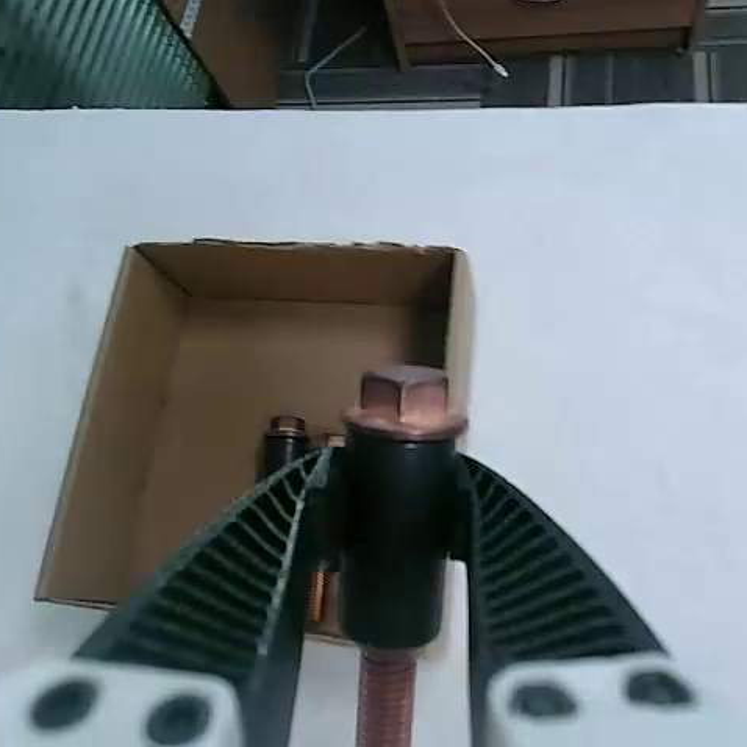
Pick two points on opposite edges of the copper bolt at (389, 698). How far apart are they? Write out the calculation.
Actual size ≈ 1.1 cm
Edges: (358, 697), (412, 700)
Size in the image = sqrt((412 - 358)^2 + (700 - 697)^2) = 54 px
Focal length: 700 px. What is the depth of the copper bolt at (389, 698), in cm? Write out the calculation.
Distance from the camera = focal length * actual size / size in the image = 700 * 1.1 / 54 = 14.3 cm
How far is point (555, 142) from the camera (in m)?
0.35
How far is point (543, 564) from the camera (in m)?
0.10
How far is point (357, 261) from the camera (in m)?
0.30
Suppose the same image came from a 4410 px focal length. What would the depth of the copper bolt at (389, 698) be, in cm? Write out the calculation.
Distance from the camera = focal length * actual size / size in the image = 4410 * 1.1 / 54 = 89.8 cm
